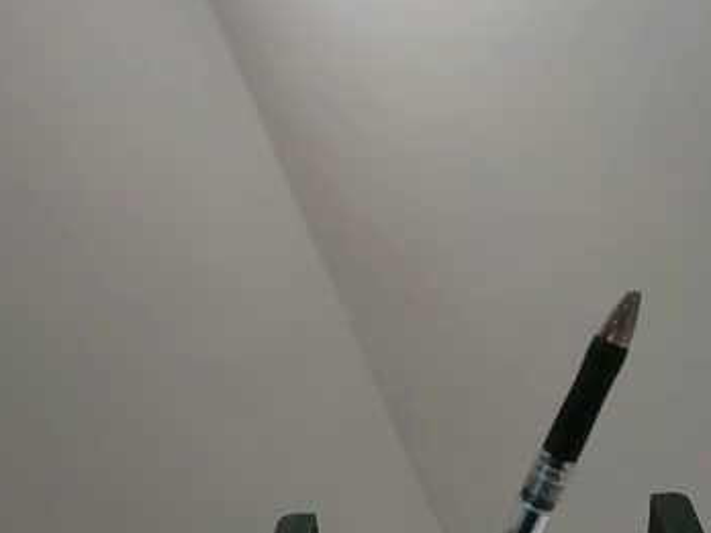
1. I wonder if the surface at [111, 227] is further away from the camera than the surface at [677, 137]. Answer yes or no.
yes
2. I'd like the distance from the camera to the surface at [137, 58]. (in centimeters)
99.6 centimeters
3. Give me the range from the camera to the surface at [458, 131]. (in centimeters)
70.4 centimeters
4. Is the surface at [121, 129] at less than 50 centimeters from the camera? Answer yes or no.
no
